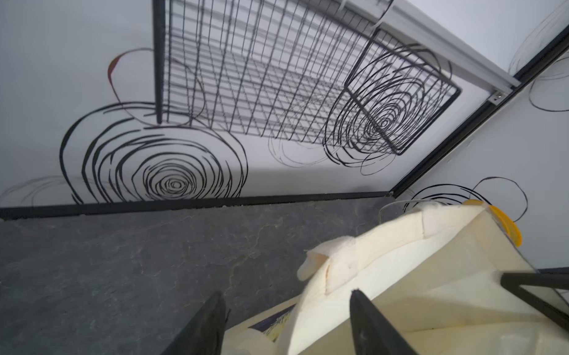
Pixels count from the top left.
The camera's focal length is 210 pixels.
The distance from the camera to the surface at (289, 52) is 0.31 metres.
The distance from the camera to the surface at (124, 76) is 0.28 metres.
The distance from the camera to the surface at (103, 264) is 0.32 metres.
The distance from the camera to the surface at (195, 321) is 0.07 metres.
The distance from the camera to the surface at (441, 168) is 0.69 metres.
